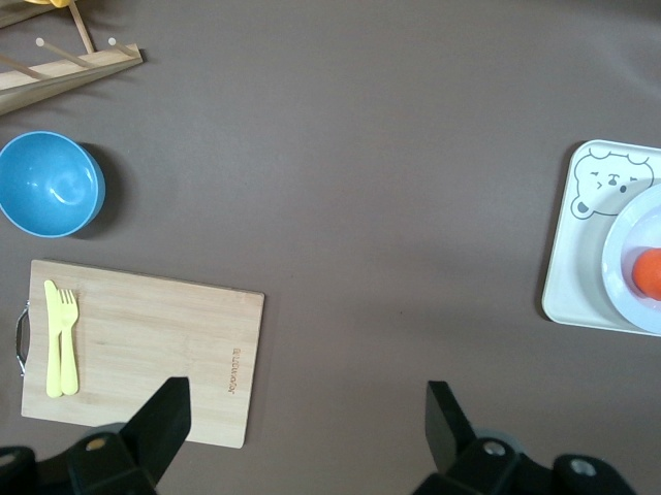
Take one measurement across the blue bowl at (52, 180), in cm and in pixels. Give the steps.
Physical size ≈ 13.6 cm
Edges: (52, 132), (52, 237)
Apparent size = 237 − 132 = 105 px
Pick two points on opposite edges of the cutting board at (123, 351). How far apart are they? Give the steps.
Physical size ≈ 32.7 cm
Edges: (30, 337), (253, 371)
Apparent size = √((253 − 30)² + (371 − 337)²) = 226 px
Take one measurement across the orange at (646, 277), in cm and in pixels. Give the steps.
Physical size ≈ 6.3 cm
Edges: (646, 251), (646, 295)
Apparent size = 295 − 251 = 44 px
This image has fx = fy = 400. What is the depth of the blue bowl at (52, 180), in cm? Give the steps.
Depth = focal length × physical size / apparent size = 400 × 13.6 / 105 = 51.8 cm
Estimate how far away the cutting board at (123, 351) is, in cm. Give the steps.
Depth = focal length × physical size / apparent size = 400 × 32.7 / 226 = 57.9 cm
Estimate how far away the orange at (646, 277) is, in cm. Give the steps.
Depth = focal length × physical size / apparent size = 400 × 6.3 / 44 = 57.3 cm
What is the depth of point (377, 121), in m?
0.556
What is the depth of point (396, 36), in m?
0.543
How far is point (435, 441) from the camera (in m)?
0.135
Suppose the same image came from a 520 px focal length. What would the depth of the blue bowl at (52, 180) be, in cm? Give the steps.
Depth = focal length × physical size / apparent size = 520 × 13.6 / 105 = 67.4 cm
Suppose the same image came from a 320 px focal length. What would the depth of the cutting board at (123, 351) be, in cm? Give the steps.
Depth = focal length × physical size / apparent size = 320 × 32.7 / 226 = 46.3 cm
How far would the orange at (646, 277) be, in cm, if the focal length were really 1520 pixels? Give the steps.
Depth = focal length × physical size / apparent size = 1520 × 6.3 / 44 = 217.6 cm
